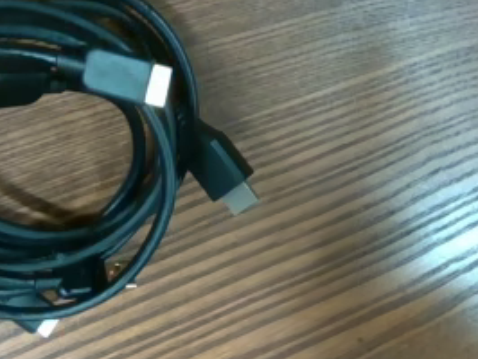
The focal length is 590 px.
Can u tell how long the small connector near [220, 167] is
1.4 inches.
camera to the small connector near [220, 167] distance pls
9.0 inches.
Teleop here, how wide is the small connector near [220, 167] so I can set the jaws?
0.8 inches.
